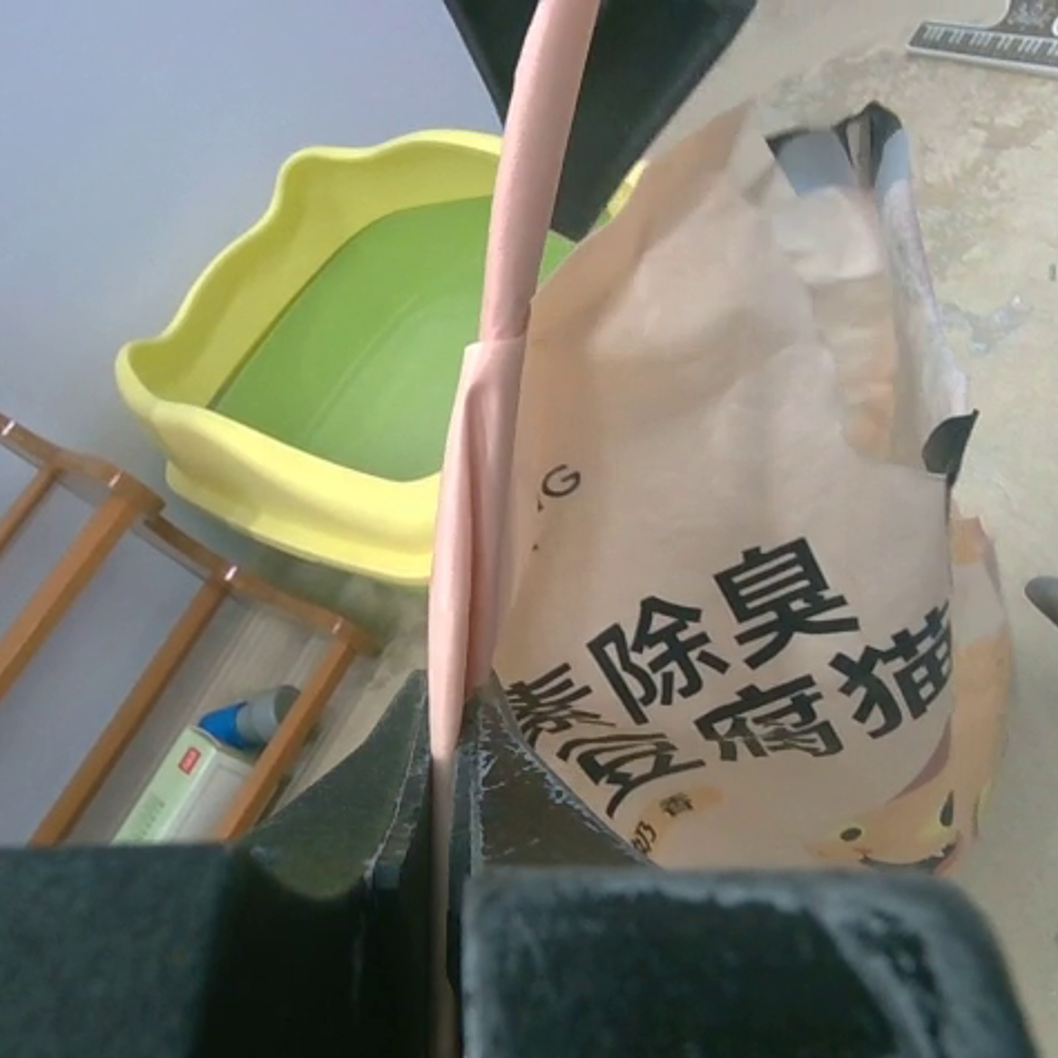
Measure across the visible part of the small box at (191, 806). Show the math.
True span ≈ 4.4 cm
Opposite edges: (149, 780), (217, 823)
Span in pixels = √((217 - 149)² + (823 - 780)²) = 80 px
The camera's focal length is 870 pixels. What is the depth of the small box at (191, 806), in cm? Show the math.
Depth = focal length × true span / span in pixels = 870 × 4.4 / 80 = 47.9 cm
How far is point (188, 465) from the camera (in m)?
0.527
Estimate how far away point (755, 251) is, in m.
0.127
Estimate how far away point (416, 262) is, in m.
0.657
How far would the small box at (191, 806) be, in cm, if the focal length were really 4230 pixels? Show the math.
Depth = focal length × true span / span in pixels = 4230 × 4.4 / 80 = 232.7 cm
